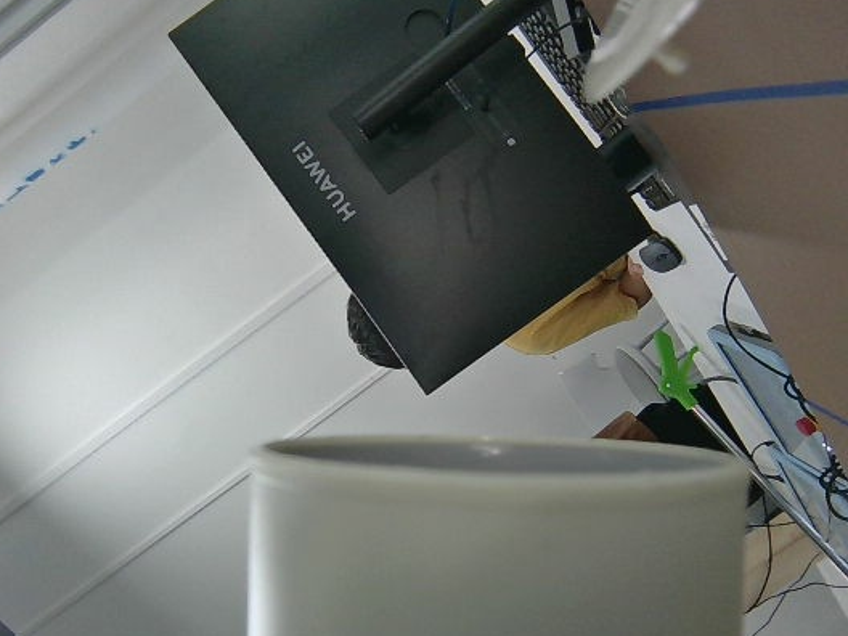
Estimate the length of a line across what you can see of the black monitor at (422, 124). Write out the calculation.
Real size ≈ 31.3 cm
Edges: (298, 214), (522, 52)
Size in the image = sqrt((522 - 298)^2 + (214 - 52)^2) = 276 px
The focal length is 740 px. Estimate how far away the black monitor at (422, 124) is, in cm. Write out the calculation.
Distance from the camera = focal length * real size / size in the image = 740 * 31.3 / 276 = 83.9 cm
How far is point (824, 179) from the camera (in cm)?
53.7
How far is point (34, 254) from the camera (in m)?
2.560
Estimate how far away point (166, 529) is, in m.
2.824
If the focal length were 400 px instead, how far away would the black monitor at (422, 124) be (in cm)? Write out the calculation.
Distance from the camera = focal length * real size / size in the image = 400 * 31.3 / 276 = 45.4 cm
